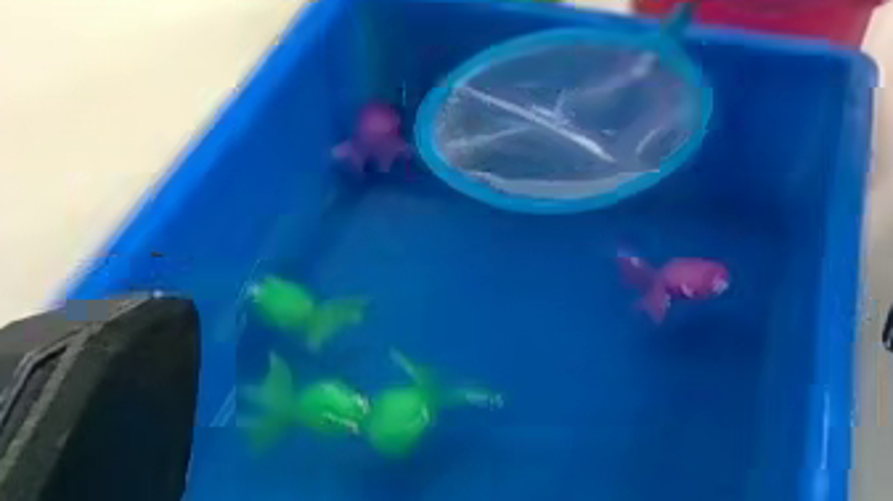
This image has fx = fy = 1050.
If a laser pointer held at the green fish at (x=287, y=306) put its dot on the pink fish at (x=687, y=277), in which direction across the image was it shining, left or right?
A. left
B. right
Answer: B.
Suppose the pink fish at (x=687, y=277) is pushed on its left side, camera view. Does it slide toward the green fish at (x=287, y=306)?
A. no
B. yes
Answer: A.
